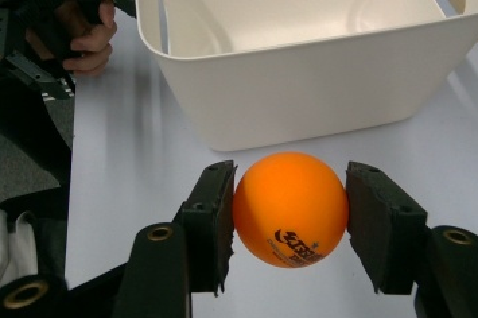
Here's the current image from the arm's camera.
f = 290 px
width of the orange ping-pong ball at x=290, y=208: 3.6 cm
shallower of the bin at x=313, y=74 and the orange ping-pong ball at x=290, y=208: the orange ping-pong ball
